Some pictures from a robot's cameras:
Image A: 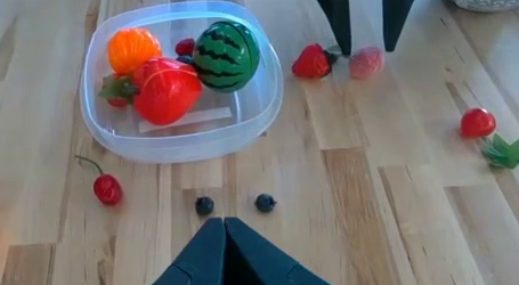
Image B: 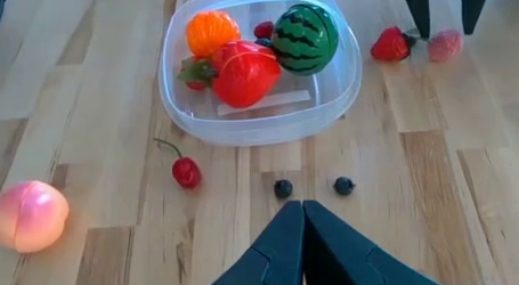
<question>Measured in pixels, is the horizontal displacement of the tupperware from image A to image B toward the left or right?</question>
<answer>Right.</answer>
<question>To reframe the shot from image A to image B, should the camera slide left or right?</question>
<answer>Left.</answer>
